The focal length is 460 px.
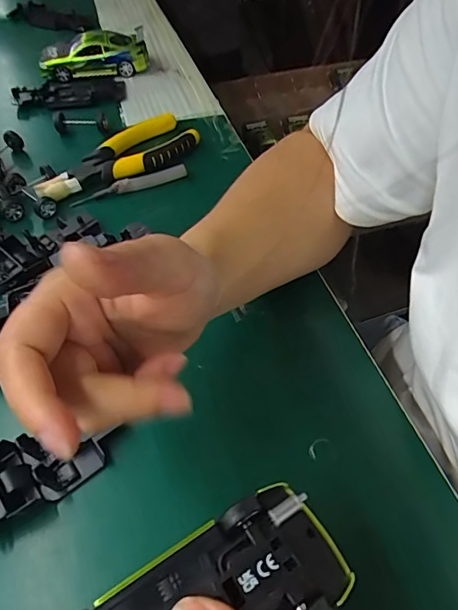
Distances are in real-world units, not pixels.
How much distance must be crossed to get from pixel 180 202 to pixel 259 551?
31.5 centimetres

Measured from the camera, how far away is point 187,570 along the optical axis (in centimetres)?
17.7

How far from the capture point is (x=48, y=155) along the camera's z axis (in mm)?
489

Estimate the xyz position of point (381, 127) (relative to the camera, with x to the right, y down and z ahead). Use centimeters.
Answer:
(9.6, -11.1, 28.7)

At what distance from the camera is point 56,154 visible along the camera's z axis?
1.609 feet

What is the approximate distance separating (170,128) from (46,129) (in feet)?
0.426

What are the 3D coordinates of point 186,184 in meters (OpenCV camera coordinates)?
(-0.041, -0.115, 0.437)

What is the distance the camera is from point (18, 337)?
163 mm

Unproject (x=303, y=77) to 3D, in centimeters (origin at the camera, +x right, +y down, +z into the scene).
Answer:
(15.3, -47.0, 94.9)

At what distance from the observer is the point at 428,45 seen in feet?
0.804

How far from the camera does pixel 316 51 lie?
152.3 centimetres

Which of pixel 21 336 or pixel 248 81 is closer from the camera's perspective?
pixel 21 336

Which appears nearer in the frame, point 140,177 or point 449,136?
point 449,136

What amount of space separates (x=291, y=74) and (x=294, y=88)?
1.07 inches

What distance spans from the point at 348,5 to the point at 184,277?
1.702 metres

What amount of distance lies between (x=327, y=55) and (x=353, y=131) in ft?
4.874

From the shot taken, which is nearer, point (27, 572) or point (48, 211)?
point (27, 572)

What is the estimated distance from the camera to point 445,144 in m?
0.248

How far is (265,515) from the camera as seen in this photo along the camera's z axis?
0.643ft

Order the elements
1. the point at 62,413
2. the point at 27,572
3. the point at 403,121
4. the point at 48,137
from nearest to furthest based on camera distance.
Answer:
the point at 62,413 → the point at 27,572 → the point at 403,121 → the point at 48,137

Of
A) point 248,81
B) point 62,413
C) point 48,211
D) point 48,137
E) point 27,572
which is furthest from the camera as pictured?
point 248,81

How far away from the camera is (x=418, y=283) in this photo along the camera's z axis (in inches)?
11.57

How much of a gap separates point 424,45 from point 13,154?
39.1 centimetres
